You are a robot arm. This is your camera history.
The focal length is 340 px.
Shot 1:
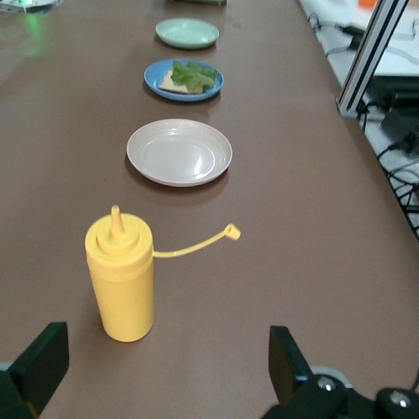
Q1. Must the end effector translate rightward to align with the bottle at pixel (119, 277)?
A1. no

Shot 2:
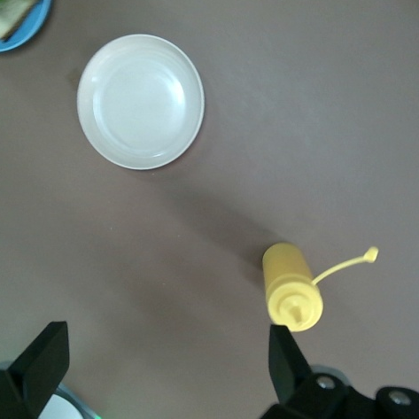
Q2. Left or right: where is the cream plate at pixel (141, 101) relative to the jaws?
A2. left

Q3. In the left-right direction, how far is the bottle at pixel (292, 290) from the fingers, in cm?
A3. right: 12.4 centimetres

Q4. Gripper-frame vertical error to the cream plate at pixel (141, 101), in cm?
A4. up: 18.2 centimetres

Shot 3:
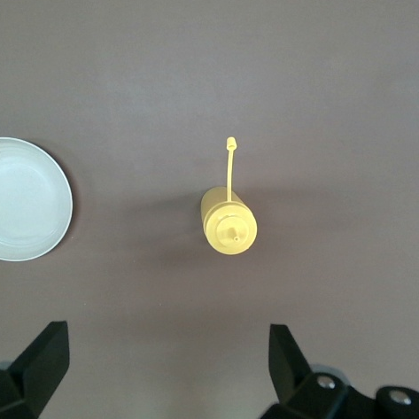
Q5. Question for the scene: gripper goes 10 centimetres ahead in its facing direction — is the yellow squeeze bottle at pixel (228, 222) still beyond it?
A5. yes

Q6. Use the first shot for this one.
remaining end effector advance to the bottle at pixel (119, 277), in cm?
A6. approximately 14.0 centimetres

